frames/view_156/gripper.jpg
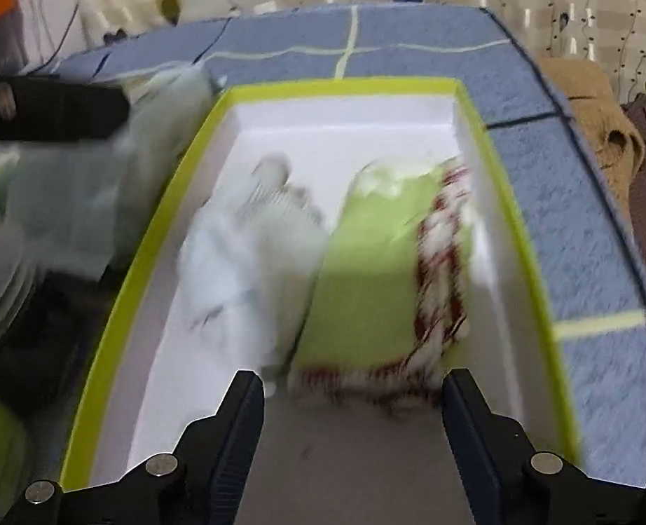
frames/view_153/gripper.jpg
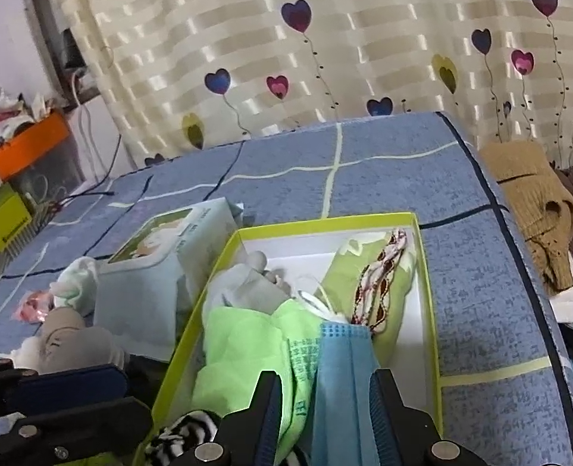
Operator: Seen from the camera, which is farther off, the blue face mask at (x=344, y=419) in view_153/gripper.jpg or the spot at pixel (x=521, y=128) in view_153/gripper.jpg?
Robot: spot at pixel (x=521, y=128) in view_153/gripper.jpg
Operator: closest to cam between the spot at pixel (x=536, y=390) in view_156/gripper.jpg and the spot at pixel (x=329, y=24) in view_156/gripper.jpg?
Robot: spot at pixel (x=536, y=390) in view_156/gripper.jpg
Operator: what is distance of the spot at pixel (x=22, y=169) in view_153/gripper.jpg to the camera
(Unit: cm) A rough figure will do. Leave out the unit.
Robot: 71
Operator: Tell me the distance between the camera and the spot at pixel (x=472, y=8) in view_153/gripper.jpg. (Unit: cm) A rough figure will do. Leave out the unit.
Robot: 46
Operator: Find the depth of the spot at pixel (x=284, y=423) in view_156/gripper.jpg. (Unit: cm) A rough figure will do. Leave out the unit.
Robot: 15
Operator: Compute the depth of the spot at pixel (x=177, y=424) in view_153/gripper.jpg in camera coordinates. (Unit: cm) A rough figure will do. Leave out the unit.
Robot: 17
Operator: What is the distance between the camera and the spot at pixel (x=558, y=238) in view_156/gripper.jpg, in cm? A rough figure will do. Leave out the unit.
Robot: 19
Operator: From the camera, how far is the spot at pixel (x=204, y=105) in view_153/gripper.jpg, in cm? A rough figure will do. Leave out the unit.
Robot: 64
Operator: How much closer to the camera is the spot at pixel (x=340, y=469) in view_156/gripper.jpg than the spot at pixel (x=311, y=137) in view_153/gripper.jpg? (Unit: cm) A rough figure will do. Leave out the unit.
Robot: 44
